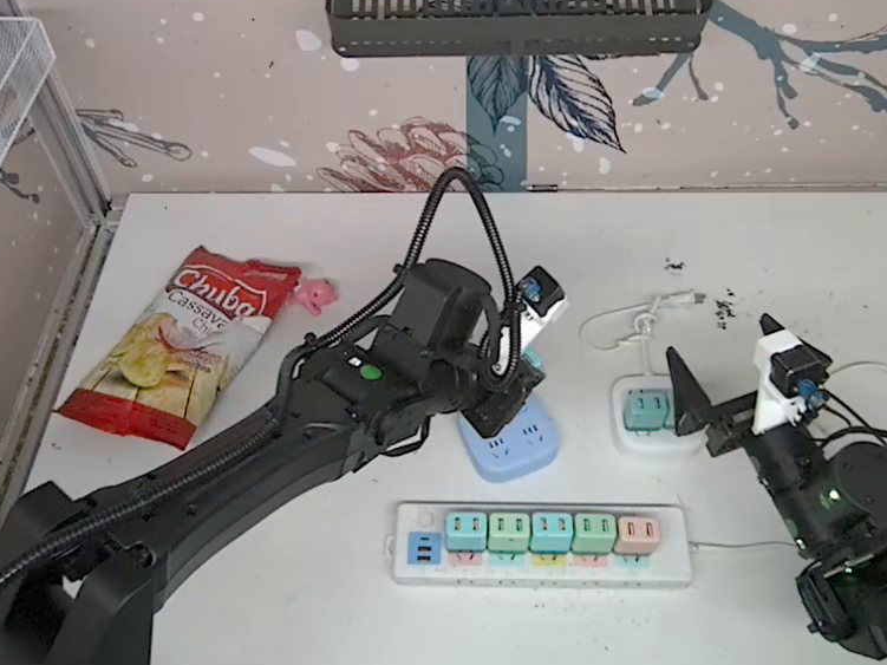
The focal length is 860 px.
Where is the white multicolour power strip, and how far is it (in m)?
(527, 546), 0.856 m
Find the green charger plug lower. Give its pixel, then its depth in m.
(595, 534), 0.839 m
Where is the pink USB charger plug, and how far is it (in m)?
(636, 536), 0.836 m
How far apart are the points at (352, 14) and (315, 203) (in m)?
0.370
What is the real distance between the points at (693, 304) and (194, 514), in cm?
76.3
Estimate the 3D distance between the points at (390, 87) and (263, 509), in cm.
73.0
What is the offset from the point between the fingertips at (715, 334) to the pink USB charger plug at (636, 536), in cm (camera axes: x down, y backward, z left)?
19.9, -2.6, 6.9
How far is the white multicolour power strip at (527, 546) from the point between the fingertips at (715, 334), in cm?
27.9
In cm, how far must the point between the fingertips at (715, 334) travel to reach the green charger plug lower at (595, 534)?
22.7
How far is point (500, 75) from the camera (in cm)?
113.6
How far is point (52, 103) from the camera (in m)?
1.123
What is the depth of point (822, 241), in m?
1.185
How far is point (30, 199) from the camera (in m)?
1.127
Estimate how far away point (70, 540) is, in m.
0.436
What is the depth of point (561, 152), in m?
1.230
